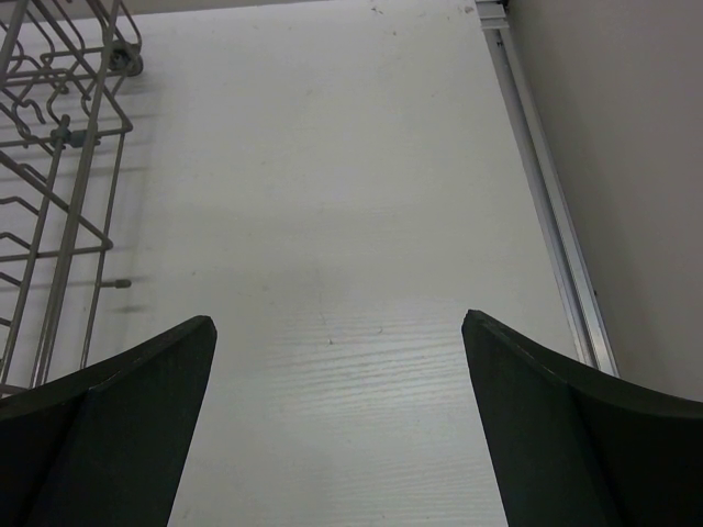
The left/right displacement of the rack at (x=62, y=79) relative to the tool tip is twenty-eight centimetres left.
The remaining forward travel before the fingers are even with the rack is thirty-three centimetres.
